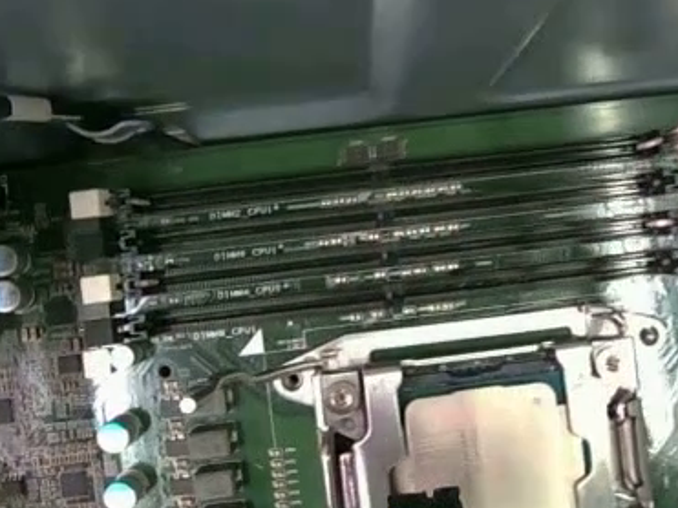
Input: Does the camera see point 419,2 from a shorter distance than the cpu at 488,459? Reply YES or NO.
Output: YES
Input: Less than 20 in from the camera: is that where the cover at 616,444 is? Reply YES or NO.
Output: YES
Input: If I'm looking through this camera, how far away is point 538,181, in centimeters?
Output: It's about 18.6 cm away.
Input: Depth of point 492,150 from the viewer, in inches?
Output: Depth: 7.3 in.
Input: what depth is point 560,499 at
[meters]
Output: 0.180 m.
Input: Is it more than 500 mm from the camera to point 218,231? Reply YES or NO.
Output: NO
